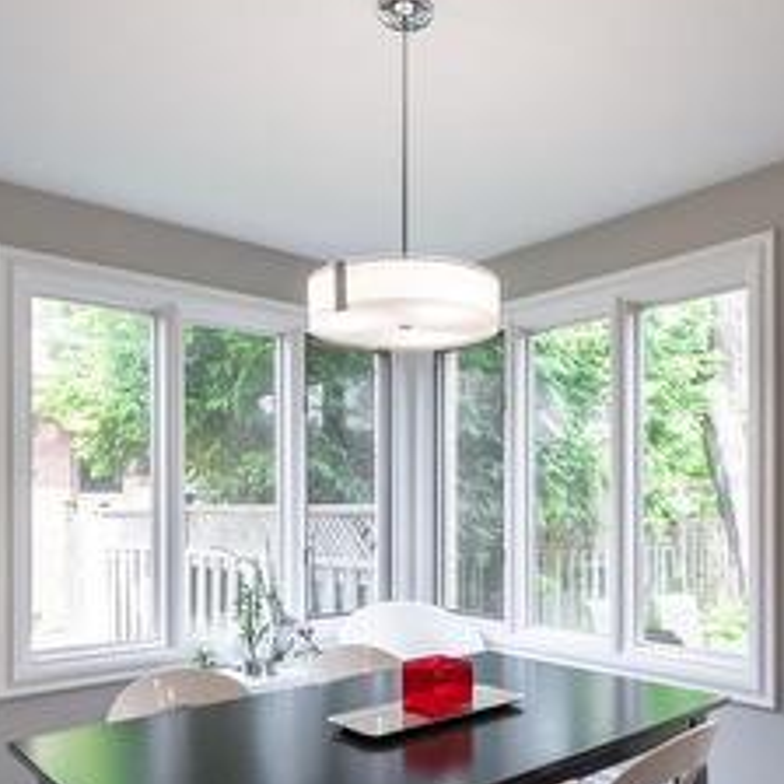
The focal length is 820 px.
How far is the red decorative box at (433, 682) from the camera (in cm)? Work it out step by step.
Edges: (401, 686), (473, 686)
Real size ≈ 19.5 cm
Size in pixels = 473 - 401 = 72 px
Distance from the camera = focal length × real size / size in pixels = 820 × 19.5 / 72 = 222.1 cm
